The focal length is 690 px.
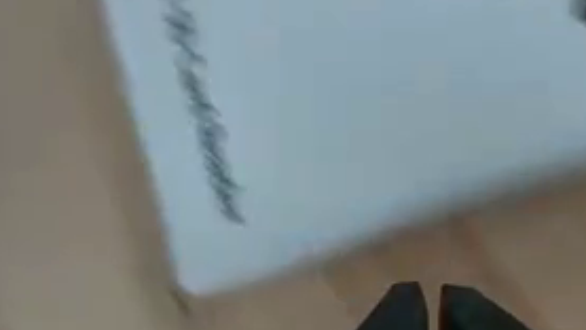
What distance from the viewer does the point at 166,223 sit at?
0.411 ft

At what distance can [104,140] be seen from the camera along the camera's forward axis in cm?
14.3

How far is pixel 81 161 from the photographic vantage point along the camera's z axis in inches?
5.72

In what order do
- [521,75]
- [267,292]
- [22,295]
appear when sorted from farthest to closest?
1. [22,295]
2. [267,292]
3. [521,75]

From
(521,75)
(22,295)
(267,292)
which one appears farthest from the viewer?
(22,295)

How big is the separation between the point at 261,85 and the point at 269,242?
27mm

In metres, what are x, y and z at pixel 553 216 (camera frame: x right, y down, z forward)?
(0.042, 0.008, 0.107)

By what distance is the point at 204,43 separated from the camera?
0.13m

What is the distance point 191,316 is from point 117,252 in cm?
2.0

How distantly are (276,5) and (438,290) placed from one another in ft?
0.19

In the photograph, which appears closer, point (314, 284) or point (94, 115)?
point (314, 284)

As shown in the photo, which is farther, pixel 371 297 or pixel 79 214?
pixel 79 214

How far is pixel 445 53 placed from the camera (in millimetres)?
111

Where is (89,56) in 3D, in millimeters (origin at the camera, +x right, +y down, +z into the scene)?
(-40, -22, 146)

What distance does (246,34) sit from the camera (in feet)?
0.41

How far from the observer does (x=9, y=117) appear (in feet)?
0.51

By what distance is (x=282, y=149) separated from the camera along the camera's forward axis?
11.9 centimetres

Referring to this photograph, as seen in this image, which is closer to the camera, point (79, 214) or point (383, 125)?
point (383, 125)

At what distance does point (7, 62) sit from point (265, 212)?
0.07 metres

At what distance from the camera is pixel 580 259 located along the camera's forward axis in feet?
0.34

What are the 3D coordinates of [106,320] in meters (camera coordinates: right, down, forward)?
(-0.036, 0.031, 0.140)

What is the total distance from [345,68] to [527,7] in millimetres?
31
